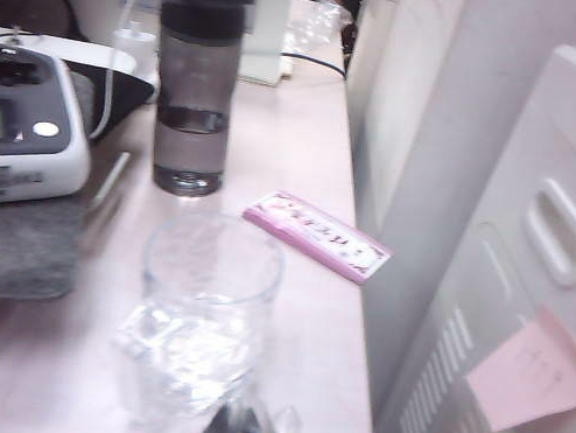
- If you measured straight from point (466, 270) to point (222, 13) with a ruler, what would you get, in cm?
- 30.7 cm
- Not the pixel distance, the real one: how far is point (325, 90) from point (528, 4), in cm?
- 41.5 cm
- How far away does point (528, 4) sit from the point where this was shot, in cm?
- 42.0 cm
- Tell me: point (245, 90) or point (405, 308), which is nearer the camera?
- point (405, 308)
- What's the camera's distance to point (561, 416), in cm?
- 32.3 cm
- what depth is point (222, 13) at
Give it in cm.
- 41.6 cm
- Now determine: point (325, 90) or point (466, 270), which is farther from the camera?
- point (325, 90)
